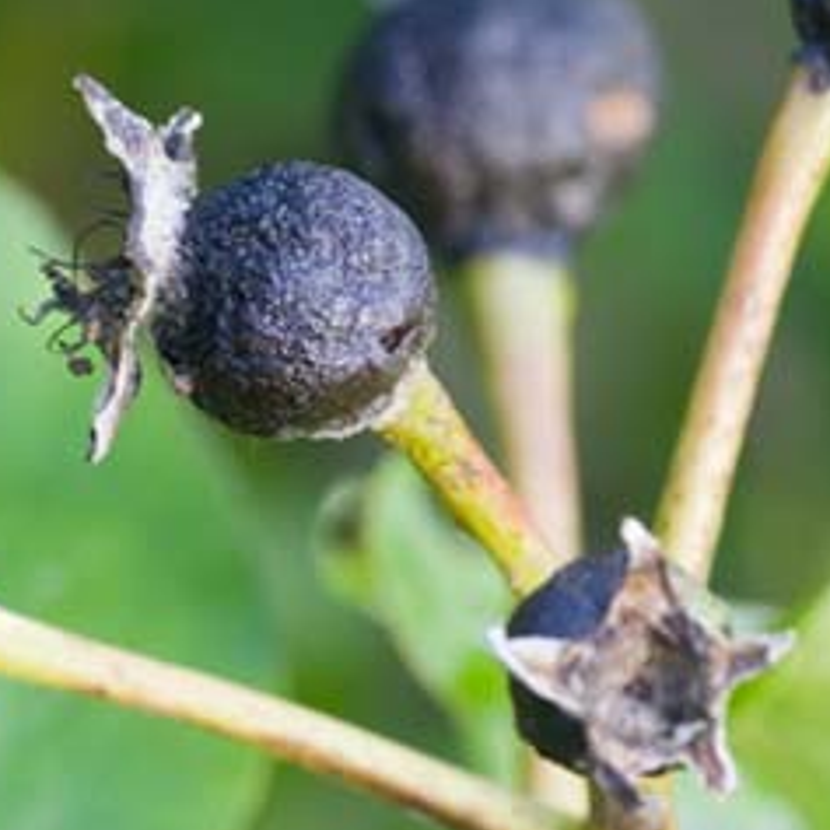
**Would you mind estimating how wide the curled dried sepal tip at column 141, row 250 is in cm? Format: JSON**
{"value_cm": 0.4}

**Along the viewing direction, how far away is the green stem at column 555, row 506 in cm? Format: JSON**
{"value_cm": 21.2}

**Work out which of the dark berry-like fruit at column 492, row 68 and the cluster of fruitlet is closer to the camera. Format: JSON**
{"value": "cluster of fruitlet"}

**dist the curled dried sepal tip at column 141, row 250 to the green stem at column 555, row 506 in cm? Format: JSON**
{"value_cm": 4.5}

